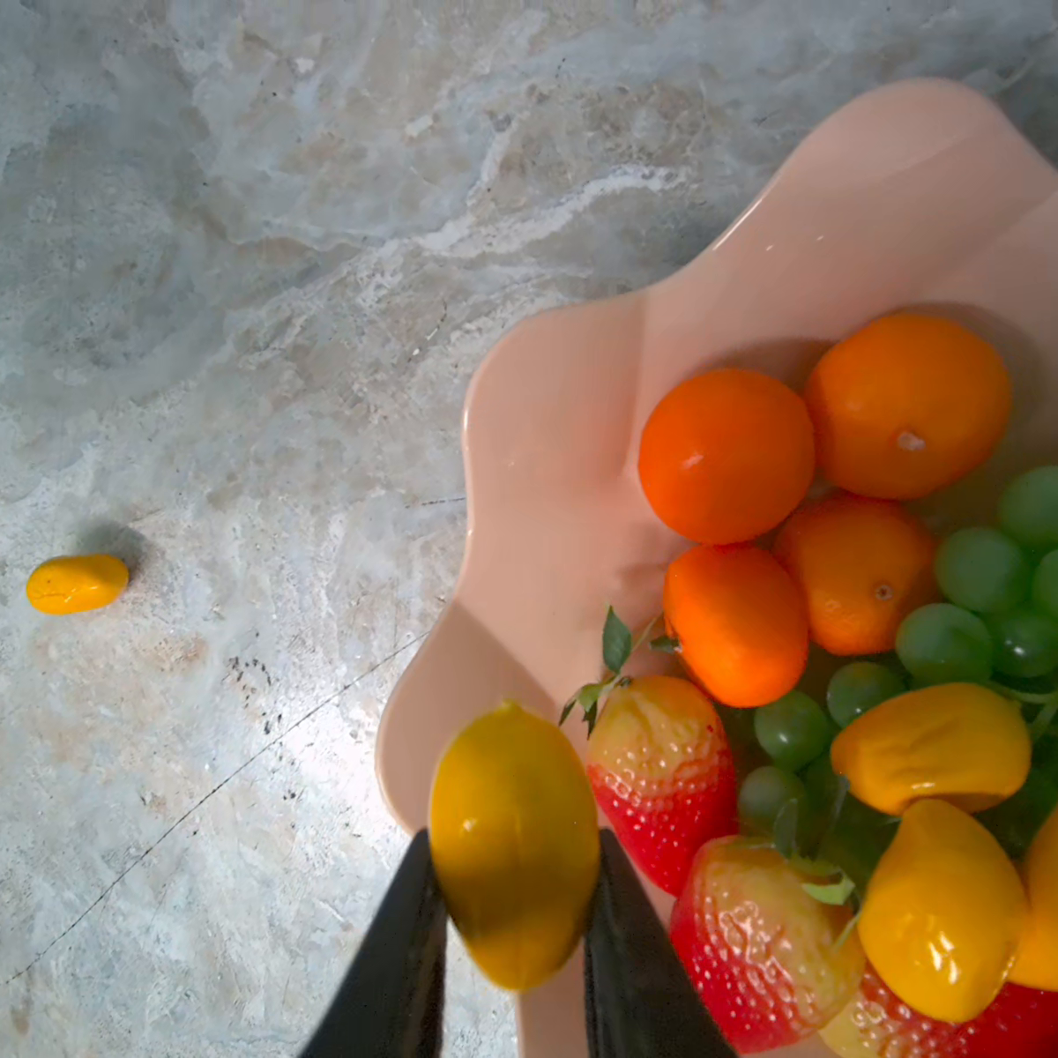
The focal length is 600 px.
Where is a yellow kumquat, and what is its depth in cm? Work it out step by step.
Pixel: (512, 841)
Edges: (436, 873), (597, 821)
Size in the image = √((597 − 436)² + (873 − 821)²) = 169 px
Real size ≈ 2.3 cm
Depth = focal length × real size / size in the image = 600 × 2.3 / 169 = 8.2 cm
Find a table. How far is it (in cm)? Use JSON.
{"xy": [6, 276], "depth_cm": 26.0}
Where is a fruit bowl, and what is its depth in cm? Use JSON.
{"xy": [555, 438], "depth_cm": 15.5}
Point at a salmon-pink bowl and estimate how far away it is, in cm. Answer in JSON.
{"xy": [923, 182], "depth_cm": 12.9}
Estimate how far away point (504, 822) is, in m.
0.079
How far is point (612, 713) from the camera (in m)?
0.157
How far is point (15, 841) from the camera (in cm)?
26.3
